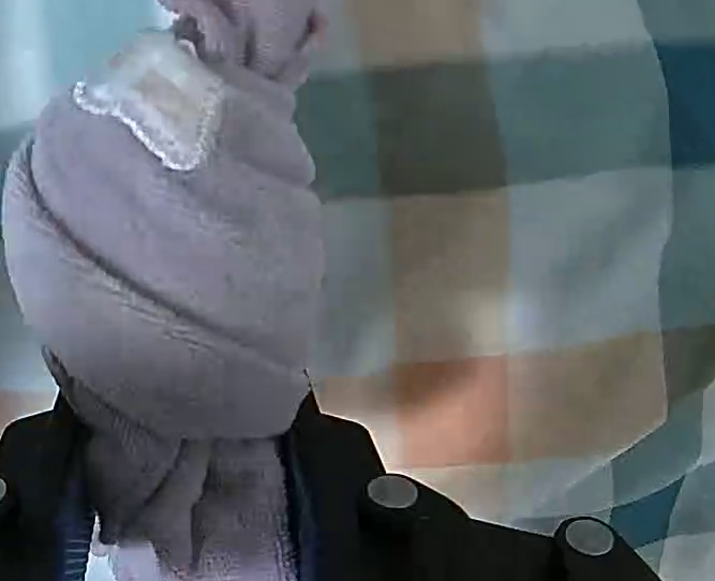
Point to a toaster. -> The camera can't see the toaster from here.
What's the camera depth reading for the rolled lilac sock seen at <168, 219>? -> I'd say 86 mm.
